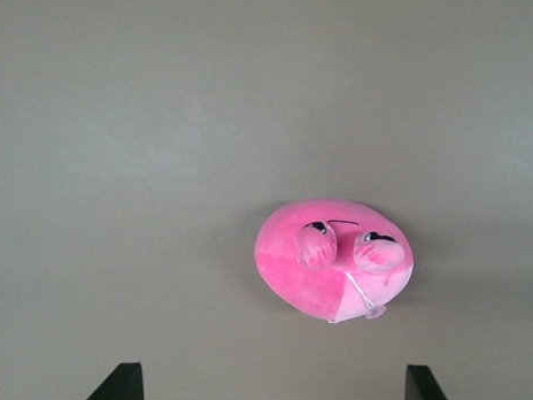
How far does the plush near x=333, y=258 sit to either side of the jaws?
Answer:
Right 0.041 m.
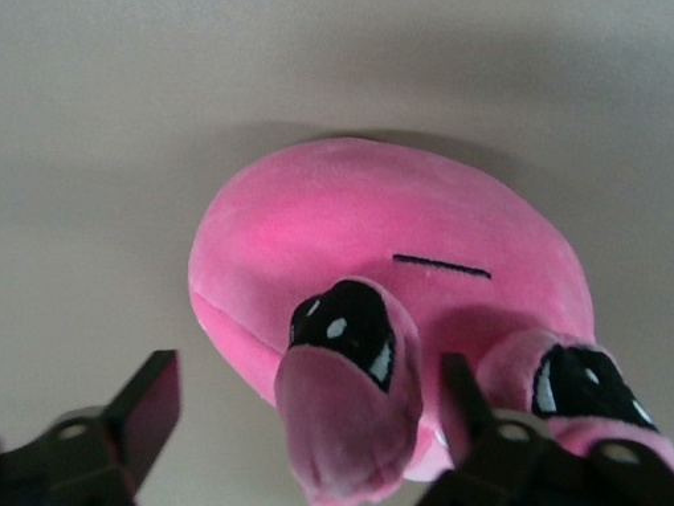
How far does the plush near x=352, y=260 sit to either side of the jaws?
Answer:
Right 0.014 m.
